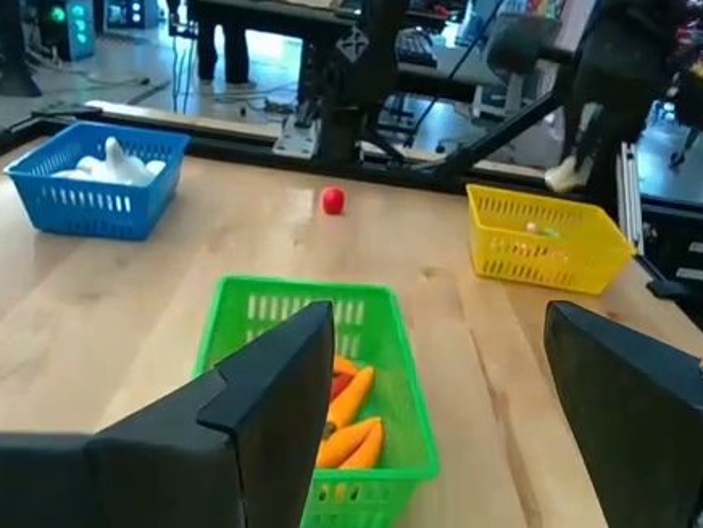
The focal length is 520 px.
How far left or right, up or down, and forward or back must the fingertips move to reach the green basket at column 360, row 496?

Move the gripper 25mm left, 127mm down and 80mm forward.

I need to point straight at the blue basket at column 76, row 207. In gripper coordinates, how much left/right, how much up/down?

In the gripper's frame, pointing the fingers straight at the blue basket at column 76, row 207 calls for a shift of 276mm left and 65mm down.

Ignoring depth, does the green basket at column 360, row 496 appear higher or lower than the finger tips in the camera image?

The green basket at column 360, row 496 is lower in the camera image.

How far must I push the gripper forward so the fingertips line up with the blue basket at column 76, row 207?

Close to 319mm.

